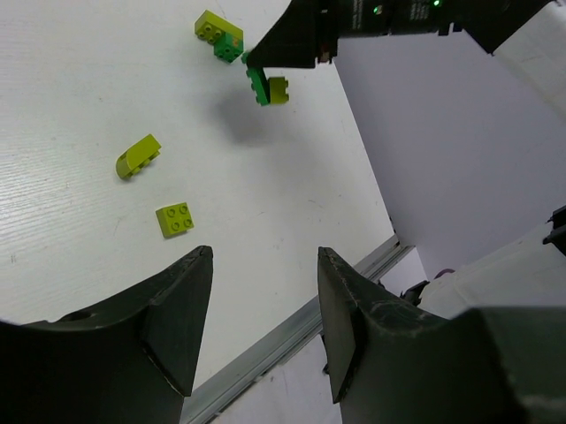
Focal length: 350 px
Operator: Which way, left or right, would I slide the gripper in a photo edit to move it away from the yellow-green lego @ (138, 156)?
[a] right
[b] left
Robot: a
Operator: To centre the yellow-green lego @ (138, 156), which direction would be productive to pan, left or right?
[a] left
[b] right
Robot: a
